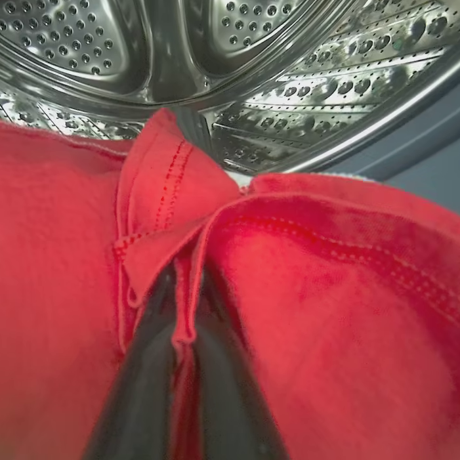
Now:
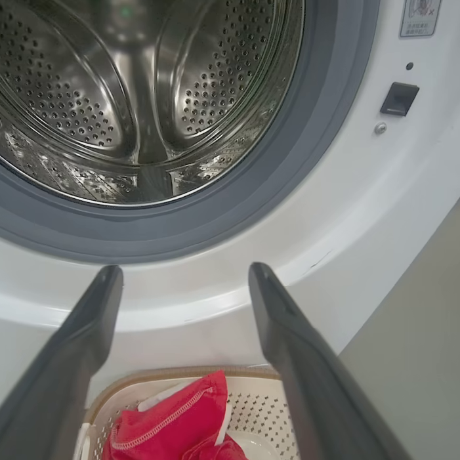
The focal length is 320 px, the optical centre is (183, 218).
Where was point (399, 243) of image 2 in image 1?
out of view
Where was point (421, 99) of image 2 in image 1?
out of view
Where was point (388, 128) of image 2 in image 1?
out of view
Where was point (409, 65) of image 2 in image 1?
out of view
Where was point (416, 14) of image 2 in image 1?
out of view
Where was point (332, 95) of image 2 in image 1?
out of view
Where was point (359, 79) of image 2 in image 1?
out of view
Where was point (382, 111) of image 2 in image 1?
out of view
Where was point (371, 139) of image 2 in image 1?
out of view
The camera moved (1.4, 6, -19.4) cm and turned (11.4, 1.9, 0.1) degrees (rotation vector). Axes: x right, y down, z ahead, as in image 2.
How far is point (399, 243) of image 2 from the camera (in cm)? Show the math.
Same point in image 1: out of view, so can't triangulate
Estimated depth ≈ 31.0 cm
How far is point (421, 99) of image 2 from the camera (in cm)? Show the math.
Same point in image 1: out of view, so can't triangulate
Estimated depth ≈ 23.6 cm
